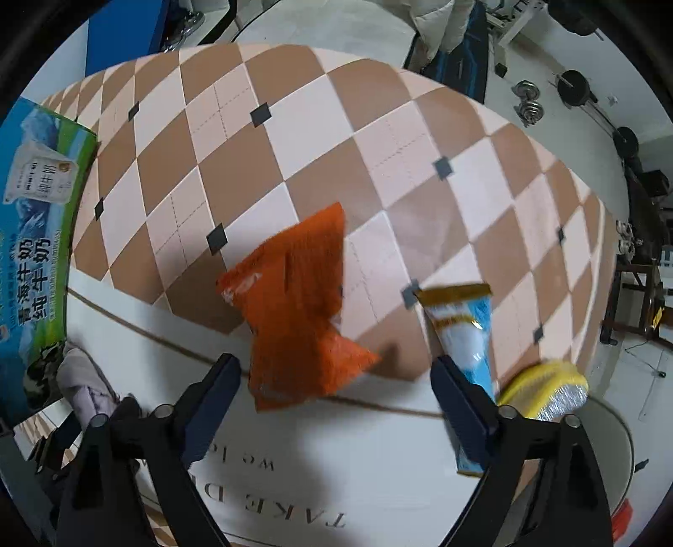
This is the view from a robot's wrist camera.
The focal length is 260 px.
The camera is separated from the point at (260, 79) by 124 mm.
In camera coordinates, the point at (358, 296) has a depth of 142 mm.
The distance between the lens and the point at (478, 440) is 59 mm.
